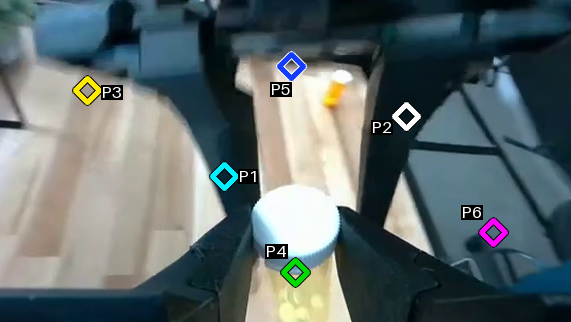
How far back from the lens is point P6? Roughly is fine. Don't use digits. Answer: one hundred seventy-three centimetres
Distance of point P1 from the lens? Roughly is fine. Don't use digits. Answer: fourteen centimetres
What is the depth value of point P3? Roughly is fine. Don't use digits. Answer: forty-five centimetres
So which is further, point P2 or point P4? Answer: point P2
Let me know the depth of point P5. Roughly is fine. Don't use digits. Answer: sixty-two centimetres
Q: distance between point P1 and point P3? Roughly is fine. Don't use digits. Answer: forty-one centimetres
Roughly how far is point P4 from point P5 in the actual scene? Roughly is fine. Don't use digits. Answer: fifty-six centimetres
